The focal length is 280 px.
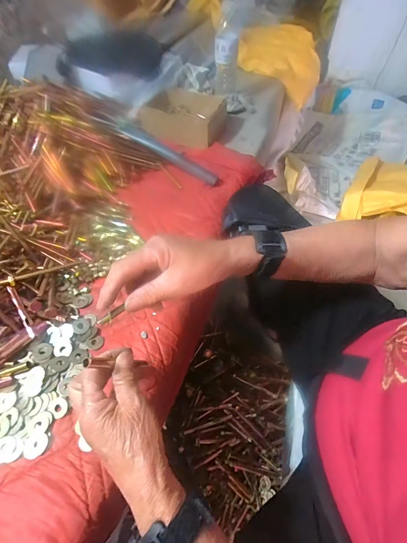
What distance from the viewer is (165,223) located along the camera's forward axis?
527mm

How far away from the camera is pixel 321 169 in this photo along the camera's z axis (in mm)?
1300

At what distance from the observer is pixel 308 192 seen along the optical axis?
1.181 meters

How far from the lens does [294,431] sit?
0.447 metres

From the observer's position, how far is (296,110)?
103.8 centimetres

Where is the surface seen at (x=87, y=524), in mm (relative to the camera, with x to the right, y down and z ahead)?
(-112, 245, 281)

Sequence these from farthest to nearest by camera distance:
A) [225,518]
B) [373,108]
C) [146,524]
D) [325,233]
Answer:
[373,108] > [225,518] > [325,233] > [146,524]

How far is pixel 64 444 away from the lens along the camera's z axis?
0.315m

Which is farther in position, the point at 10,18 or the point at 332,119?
the point at 332,119

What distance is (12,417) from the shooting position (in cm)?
33.2

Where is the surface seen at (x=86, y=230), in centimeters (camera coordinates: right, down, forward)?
(-21.2, -7.4, 51.3)

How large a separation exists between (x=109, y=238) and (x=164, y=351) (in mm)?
234

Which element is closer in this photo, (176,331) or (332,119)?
(176,331)

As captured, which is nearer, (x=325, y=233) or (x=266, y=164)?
(x=325, y=233)

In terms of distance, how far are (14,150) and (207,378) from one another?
635 mm

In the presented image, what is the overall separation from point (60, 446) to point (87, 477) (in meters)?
0.044

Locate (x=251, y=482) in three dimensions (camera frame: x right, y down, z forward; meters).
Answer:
(0.091, 0.400, 0.546)

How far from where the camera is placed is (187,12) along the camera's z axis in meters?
0.963

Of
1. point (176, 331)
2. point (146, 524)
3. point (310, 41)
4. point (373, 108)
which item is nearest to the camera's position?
point (146, 524)

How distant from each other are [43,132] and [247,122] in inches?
19.67

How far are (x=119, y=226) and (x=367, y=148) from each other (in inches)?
54.37

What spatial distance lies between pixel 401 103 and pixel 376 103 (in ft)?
0.390

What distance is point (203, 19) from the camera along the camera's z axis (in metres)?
0.978
